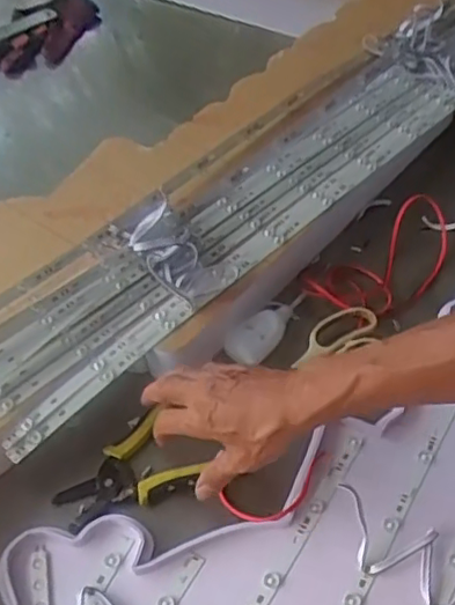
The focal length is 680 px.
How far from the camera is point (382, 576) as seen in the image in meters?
0.519

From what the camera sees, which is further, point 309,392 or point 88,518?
point 88,518

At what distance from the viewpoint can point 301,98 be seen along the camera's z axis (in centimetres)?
88.4

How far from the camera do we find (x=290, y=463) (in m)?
0.594

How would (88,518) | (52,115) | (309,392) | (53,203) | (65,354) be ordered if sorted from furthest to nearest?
1. (52,115)
2. (53,203)
3. (65,354)
4. (88,518)
5. (309,392)

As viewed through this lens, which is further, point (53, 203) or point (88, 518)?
point (53, 203)

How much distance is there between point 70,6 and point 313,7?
0.381 meters

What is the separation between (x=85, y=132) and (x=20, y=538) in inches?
23.93

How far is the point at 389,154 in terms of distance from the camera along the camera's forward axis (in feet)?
2.711

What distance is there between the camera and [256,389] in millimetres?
512

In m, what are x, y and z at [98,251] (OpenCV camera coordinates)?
(-0.128, -0.046, 0.712)

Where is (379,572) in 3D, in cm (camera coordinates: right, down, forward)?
(12.5, 22.0, 52.2)

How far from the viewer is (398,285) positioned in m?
0.811

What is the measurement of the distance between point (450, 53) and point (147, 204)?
46.3 cm

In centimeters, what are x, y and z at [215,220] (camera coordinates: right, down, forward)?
(-1.1, -8.2, 75.0)

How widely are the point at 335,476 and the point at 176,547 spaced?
0.156 m

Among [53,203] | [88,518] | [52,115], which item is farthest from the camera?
[52,115]

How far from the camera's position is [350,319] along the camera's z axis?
2.336 feet

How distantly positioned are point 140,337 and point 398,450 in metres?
0.264

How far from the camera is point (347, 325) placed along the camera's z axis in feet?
2.332

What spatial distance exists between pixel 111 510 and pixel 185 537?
6.9cm

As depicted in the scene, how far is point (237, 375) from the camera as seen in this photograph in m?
0.538

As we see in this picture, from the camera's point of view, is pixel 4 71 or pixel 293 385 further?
pixel 4 71
